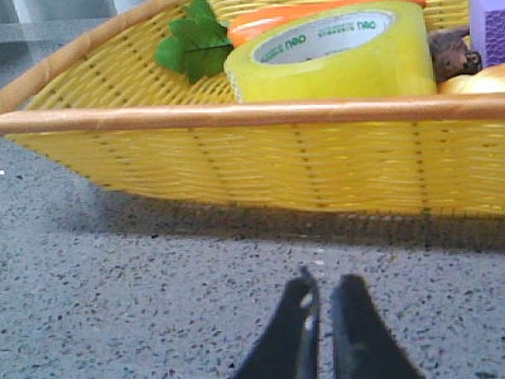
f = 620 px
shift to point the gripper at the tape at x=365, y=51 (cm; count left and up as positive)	-2.6, +1.1
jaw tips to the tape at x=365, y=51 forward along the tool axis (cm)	20.2
